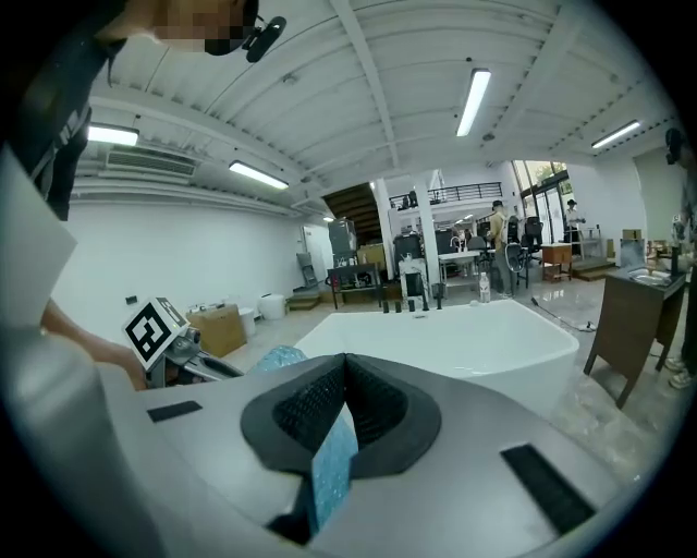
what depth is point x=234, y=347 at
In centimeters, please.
195.1cm
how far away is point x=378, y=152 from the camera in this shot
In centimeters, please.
245.7cm
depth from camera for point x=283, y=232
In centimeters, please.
415.5cm
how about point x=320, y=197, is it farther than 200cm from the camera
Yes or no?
yes
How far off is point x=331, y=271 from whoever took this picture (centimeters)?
326.3cm
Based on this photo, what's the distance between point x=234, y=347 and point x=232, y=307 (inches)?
22.4in
